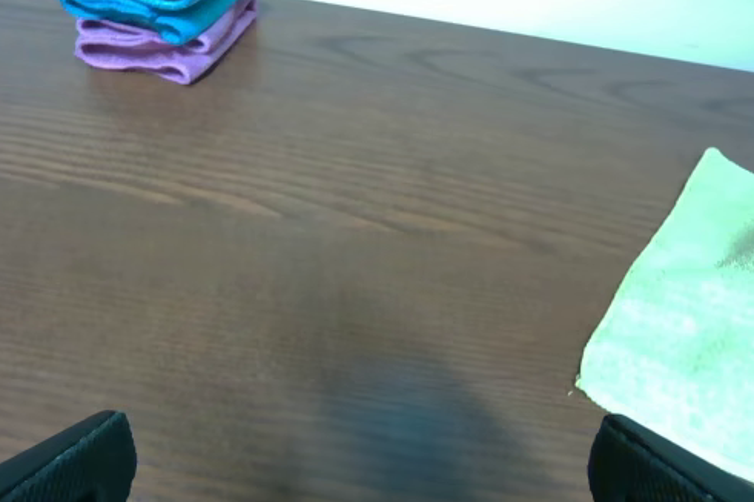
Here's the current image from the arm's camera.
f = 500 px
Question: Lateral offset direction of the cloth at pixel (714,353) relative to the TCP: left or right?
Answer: right

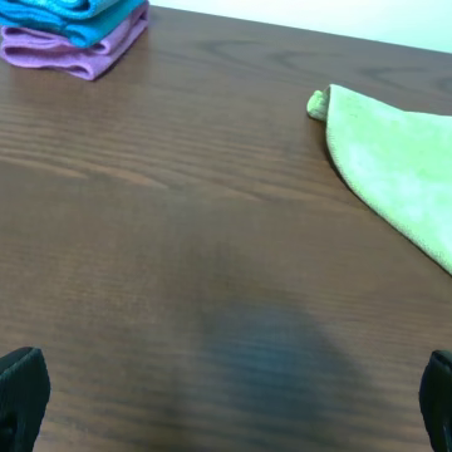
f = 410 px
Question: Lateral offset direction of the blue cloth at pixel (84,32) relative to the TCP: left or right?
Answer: left

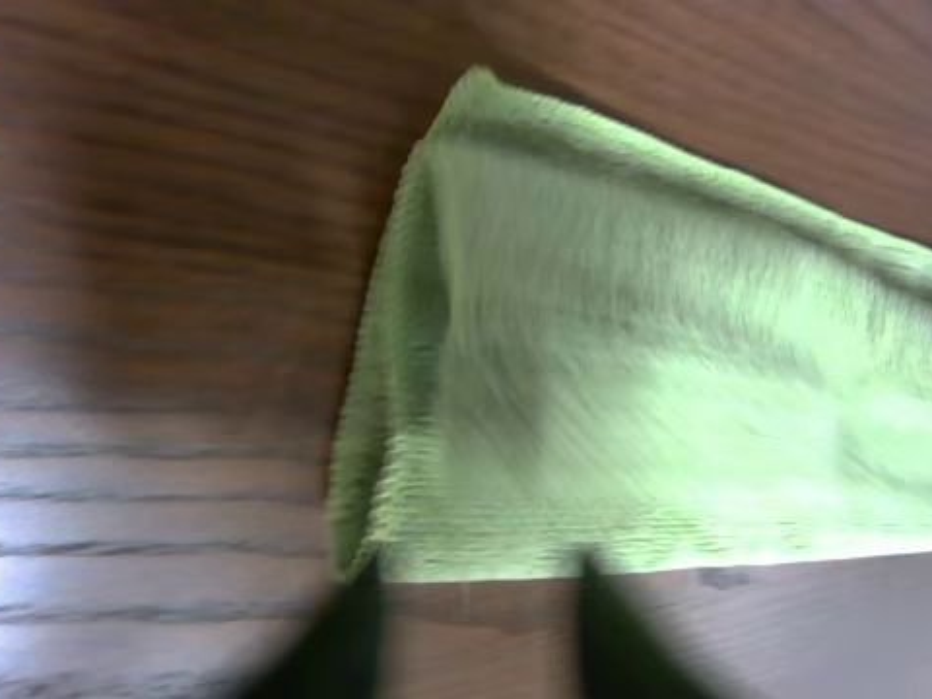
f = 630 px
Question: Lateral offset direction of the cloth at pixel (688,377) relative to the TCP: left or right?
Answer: right

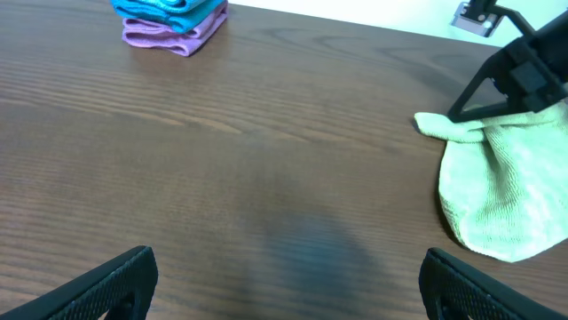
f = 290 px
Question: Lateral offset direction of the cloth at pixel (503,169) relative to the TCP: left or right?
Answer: right

